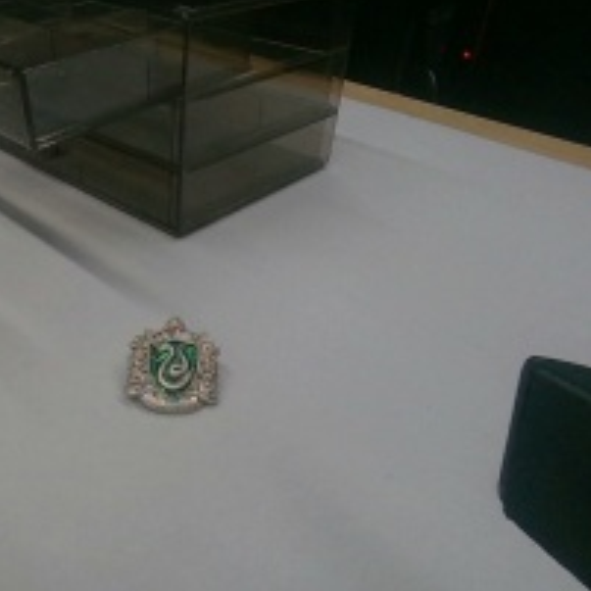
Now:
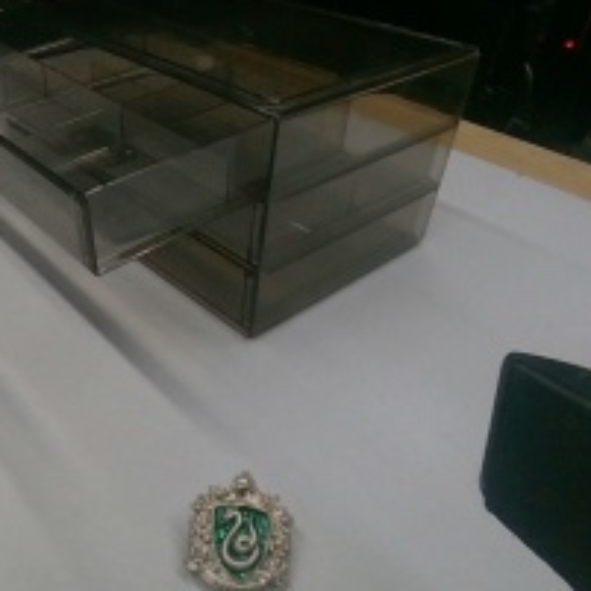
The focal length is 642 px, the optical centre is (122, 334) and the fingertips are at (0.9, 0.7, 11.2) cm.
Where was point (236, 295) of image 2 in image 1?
[163, 202]
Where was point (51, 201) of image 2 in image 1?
out of view
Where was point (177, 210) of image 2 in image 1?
[106, 105]
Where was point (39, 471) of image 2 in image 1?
out of view
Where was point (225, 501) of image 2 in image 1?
[159, 339]
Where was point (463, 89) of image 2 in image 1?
[346, 24]
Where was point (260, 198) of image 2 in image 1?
[178, 100]
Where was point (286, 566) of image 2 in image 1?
[214, 386]
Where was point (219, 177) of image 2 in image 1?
[140, 80]
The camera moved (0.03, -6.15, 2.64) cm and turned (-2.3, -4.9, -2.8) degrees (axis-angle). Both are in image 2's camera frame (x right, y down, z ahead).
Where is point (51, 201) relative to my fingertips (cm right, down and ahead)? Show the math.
Match in image 1: out of view, so can't triangulate
Depth by eye: about 22.0 cm
Right of the camera = (x - centre x) * depth / focal length = (51 - 122) * 22.0 / 642 = -2.4 cm
Down from the camera = (y - centre y) * depth / focal length = (201 - 334) * 22.0 / 642 = -4.6 cm
Offset = (right, down, depth) - fingertips = (-2.4, -4.6, 22.0) - (0.9, 0.7, 11.2) = (-3.3, -5.3, 10.8) cm
Between the fingers? no
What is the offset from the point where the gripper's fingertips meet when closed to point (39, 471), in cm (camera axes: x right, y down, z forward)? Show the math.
Match in image 1: out of view, so can't triangulate
Depth by eye: about 23.9 cm
Right of the camera = (x - centre x) * depth / focal length = (39 - 122) * 23.9 / 642 = -3.1 cm
Down from the camera = (y - centre y) * depth / focal length = (471 - 334) * 23.9 / 642 = 5.1 cm
Offset = (right, down, depth) - fingertips = (-3.1, 5.1, 23.9) - (0.9, 0.7, 11.2) = (-4.0, 4.4, 12.7) cm
Between the fingers? no
